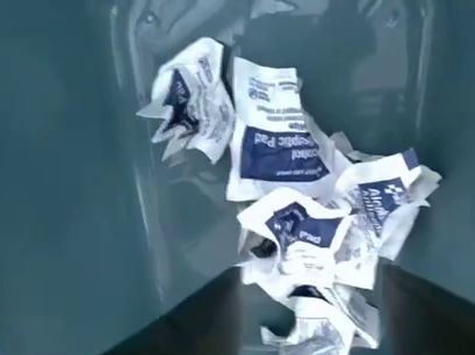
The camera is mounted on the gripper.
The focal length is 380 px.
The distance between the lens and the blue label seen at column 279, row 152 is 4.9 inches.
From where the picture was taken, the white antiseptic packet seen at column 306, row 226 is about 5.1 inches away.
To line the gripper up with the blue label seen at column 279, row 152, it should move 0.3 inches left and 1.2 inches up.
